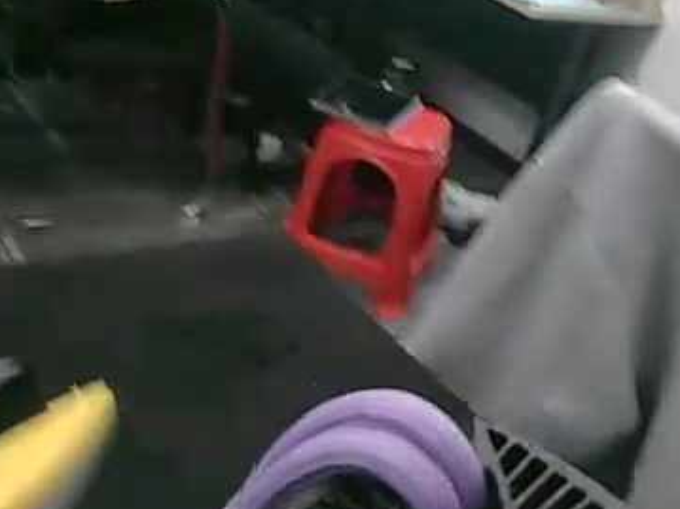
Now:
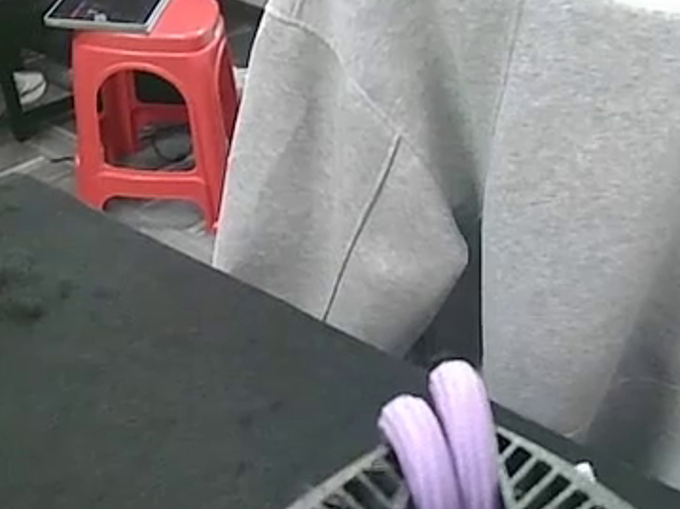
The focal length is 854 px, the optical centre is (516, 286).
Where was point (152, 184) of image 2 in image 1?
[337, 258]
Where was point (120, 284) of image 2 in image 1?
[341, 353]
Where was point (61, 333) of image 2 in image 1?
[285, 381]
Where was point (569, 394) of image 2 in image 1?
out of view
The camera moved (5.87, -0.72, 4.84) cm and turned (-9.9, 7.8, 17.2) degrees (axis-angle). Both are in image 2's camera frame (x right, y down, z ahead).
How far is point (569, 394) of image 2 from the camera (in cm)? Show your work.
Same point in image 1: out of view, so can't triangulate
Depth: about 72.6 cm
